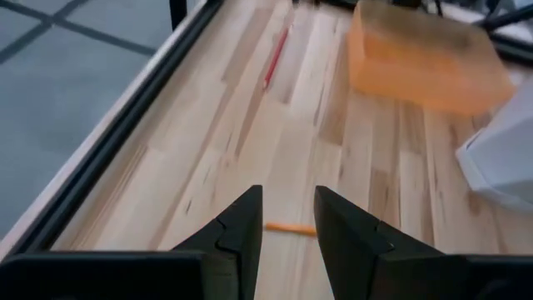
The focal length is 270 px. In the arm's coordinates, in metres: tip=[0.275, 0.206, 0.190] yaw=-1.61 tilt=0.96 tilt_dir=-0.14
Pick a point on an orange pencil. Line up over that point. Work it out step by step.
Orange pencil: at (301, 229)
Where the gripper would land: (251, 282)
Error right in the image ≈ 0.055 m
Error up in the image ≈ 0.058 m
Image right, in the arm's axes = (cos(yaw), sin(yaw)) = (cos(-1.61), sin(-1.61)) = (-0.039, -0.999)
Image up, in the arm's axes = (-sin(yaw), cos(yaw)) = (0.999, -0.039)
Move = error right × image right + error up × image up = 0.055 × (-0.039, -0.999) + 0.058 × (0.999, -0.039) = (0.056, -0.057) m
New position = tip + move = (0.275, 0.206) + (0.056, -0.057) = (0.331, 0.149) m
Length of the move = √(0.056² + (-0.057)²) = 0.080 m
Already lined up (within 0.02 m)? 0.080 ≥ 0.02, so no
